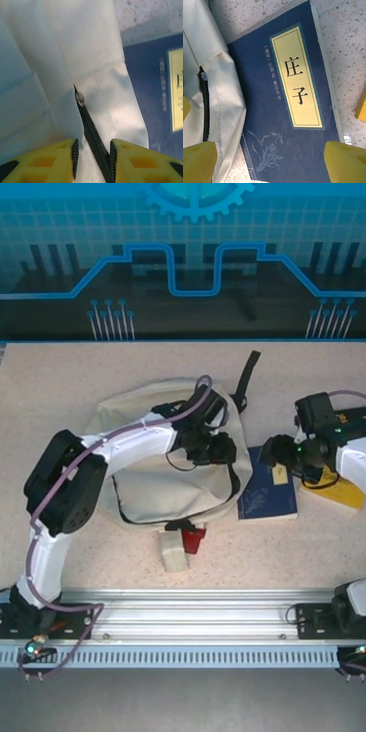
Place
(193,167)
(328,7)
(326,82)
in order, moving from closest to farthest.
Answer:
(193,167)
(326,82)
(328,7)

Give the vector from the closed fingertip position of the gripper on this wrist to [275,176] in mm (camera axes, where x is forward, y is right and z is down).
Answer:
(93, 4, 71)

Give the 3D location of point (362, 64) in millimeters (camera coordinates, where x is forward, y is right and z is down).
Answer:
(148, 85, -27)

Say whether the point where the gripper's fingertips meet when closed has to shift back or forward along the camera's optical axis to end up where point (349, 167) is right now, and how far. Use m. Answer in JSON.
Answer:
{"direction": "back", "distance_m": 0.025}

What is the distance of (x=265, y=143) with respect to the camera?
0.598 ft

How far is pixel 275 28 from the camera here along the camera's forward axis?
0.140 meters

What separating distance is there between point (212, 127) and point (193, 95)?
4.8cm

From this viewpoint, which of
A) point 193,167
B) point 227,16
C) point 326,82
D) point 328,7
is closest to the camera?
point 193,167

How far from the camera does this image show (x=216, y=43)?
0.166 meters

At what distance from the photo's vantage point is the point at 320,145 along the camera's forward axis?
0.143 metres

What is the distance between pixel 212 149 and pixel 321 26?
0.148 metres

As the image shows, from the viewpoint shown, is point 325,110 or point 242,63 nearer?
point 325,110

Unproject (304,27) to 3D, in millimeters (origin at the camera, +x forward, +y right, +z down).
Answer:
(124, 25, -53)

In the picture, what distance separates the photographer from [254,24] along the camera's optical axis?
0.177m

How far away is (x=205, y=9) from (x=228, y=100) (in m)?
0.105

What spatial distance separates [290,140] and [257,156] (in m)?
0.059

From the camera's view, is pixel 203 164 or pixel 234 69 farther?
pixel 234 69

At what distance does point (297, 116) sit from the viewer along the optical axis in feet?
0.491

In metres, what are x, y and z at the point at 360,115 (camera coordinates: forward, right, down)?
(0.142, 0.080, 0.022)

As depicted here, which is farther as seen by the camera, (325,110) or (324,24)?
(324,24)

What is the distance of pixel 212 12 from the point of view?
0.192 meters

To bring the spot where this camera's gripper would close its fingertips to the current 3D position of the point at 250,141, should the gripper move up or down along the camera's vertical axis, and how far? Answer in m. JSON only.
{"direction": "down", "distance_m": 0.029}

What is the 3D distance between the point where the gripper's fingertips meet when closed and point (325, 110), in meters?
0.065

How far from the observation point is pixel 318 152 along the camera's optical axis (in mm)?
146

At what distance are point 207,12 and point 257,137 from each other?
15.8 centimetres

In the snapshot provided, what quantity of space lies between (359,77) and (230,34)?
0.158 m

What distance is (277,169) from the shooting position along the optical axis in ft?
0.598
